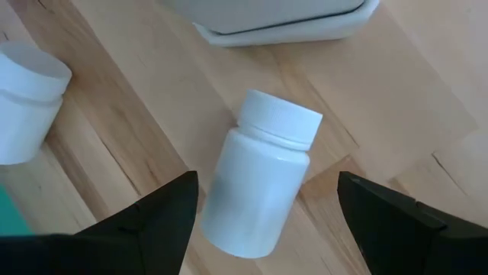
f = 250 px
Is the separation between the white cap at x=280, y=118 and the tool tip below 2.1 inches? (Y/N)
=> Y.
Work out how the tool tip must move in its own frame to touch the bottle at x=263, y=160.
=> Left: 0.2 inches, then up: 0.5 inches, then back: 0.3 inches.
